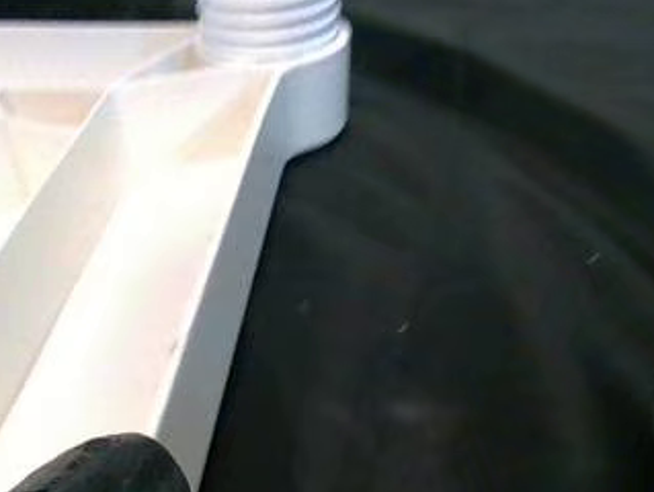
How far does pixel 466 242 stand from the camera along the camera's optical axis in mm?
251

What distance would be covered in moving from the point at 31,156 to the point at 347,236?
97 millimetres

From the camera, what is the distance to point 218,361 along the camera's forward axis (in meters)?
0.18

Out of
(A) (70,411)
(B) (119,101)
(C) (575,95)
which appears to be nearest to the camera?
(A) (70,411)

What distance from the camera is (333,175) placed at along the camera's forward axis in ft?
0.94

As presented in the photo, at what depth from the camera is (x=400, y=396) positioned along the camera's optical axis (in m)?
0.19

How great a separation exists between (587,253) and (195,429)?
0.14 m

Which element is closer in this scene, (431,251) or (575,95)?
(431,251)

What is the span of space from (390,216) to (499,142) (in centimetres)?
7.0

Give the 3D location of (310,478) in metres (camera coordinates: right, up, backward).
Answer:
(-0.003, -0.048, -0.167)

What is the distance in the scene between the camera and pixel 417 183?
0.28 meters

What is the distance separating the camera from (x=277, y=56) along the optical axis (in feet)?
0.89

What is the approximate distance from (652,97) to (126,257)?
244 millimetres

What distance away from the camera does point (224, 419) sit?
0.599ft

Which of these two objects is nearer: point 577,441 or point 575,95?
point 577,441

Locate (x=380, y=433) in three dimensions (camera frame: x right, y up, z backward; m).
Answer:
(0.012, -0.042, -0.181)

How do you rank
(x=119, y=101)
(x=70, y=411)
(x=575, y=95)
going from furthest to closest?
(x=575, y=95)
(x=119, y=101)
(x=70, y=411)

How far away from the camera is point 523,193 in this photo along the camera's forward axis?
0.28 metres

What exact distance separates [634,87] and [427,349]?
21.0 centimetres

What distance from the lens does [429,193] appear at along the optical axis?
0.908 ft

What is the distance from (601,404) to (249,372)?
0.276ft

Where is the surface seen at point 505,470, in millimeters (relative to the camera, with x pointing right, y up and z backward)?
(38, -48, -175)

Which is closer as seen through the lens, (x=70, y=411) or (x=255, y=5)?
(x=70, y=411)
